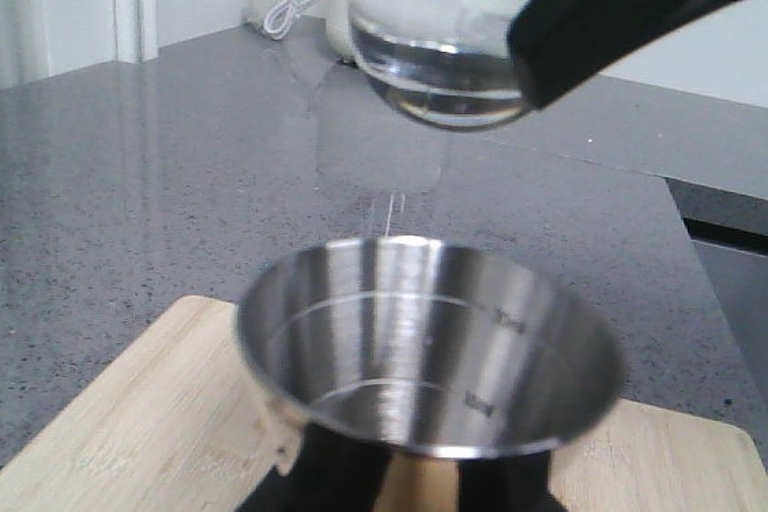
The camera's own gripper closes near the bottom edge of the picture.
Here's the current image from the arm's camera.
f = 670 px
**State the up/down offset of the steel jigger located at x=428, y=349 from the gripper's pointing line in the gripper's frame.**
Around 0.025m up, I think.

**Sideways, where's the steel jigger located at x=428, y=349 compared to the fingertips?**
Probably 0.005m right.

